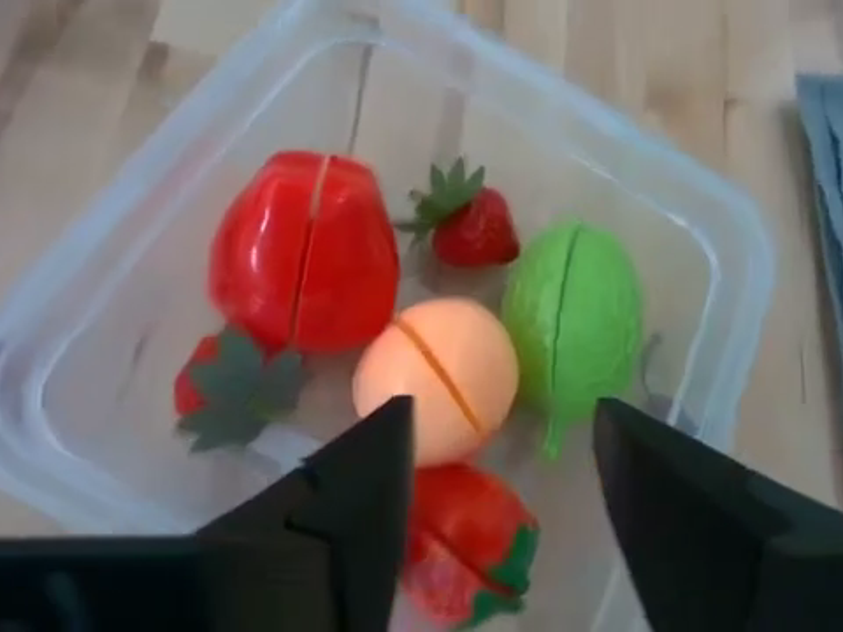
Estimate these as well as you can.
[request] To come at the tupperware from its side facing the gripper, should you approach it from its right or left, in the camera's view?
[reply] Right
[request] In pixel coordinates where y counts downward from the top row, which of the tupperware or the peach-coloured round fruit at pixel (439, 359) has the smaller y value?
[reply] The tupperware
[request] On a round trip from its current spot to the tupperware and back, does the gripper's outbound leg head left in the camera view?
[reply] Yes
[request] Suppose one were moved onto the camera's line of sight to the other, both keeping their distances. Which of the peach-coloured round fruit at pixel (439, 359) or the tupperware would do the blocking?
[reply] The peach-coloured round fruit
